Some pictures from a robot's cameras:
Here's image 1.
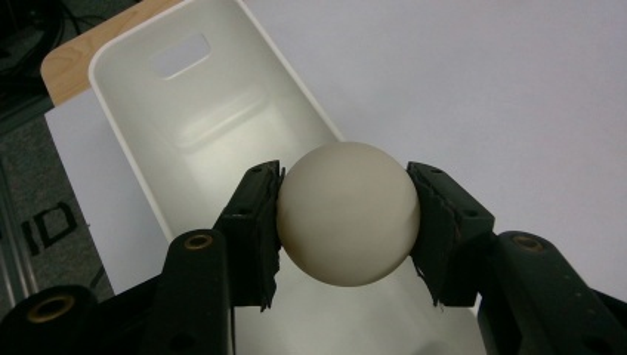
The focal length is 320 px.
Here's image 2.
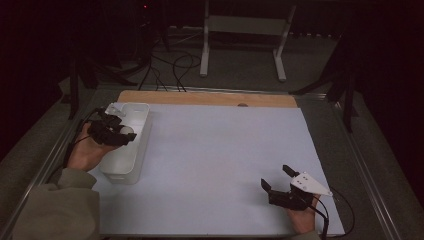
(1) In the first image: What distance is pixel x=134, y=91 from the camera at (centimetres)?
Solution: Approx. 21.5 cm.
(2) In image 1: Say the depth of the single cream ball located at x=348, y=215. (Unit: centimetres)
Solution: Approx. 8.3 cm.
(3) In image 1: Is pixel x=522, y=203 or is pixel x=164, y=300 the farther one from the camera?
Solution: Pixel x=522, y=203.
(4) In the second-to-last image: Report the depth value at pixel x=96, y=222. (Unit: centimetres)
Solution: Approx. 25.6 cm.
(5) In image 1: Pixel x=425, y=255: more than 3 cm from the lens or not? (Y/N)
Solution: Y.
